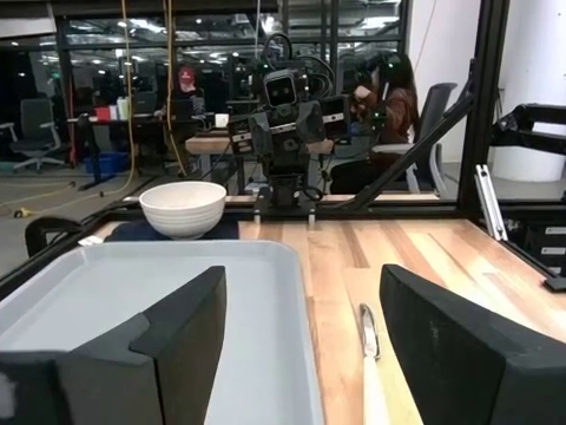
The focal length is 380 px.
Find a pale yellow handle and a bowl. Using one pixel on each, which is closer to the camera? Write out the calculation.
Pale yellow handle: pixel (376, 407), depth ≈ 29.9 cm
Bowl: pixel (190, 217), depth ≈ 62.0 cm
Compare the depths: 29.9 < 62.0
Closer: pale yellow handle
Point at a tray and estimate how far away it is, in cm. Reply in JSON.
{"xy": [109, 279], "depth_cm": 53.9}
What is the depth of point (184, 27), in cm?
404.4
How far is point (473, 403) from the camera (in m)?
0.066
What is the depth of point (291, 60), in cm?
63.7
